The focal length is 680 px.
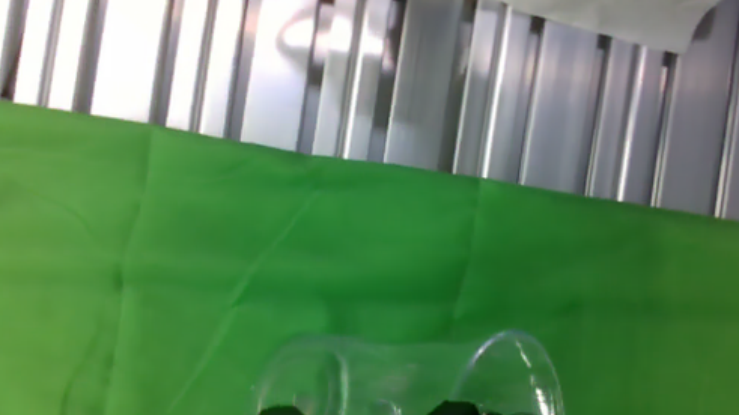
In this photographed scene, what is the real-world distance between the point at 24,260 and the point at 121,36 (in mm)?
128

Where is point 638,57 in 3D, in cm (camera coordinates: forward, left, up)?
(38.8, -15.3, 8.5)

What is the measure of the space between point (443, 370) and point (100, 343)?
0.604 ft

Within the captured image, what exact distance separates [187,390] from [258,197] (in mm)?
110

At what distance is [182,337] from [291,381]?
6.2cm

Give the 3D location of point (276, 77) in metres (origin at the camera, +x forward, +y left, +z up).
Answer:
(0.372, 0.051, 0.071)

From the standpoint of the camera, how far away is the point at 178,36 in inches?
14.51

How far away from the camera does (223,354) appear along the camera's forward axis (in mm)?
365

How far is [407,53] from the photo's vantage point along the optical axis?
1.239ft

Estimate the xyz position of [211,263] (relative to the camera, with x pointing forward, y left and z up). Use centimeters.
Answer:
(36.4, 8.4, -3.0)

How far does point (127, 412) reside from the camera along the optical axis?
1.185ft

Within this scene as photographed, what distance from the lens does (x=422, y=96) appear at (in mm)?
378

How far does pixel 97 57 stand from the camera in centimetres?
36.5

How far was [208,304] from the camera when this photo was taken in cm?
36.4

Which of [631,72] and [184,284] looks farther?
[631,72]

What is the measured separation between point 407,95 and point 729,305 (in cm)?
21.6

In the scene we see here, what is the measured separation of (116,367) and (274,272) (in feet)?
0.316

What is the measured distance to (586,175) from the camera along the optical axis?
384 mm

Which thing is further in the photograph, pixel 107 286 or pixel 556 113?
pixel 556 113

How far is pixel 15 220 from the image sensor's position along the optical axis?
1.169 feet
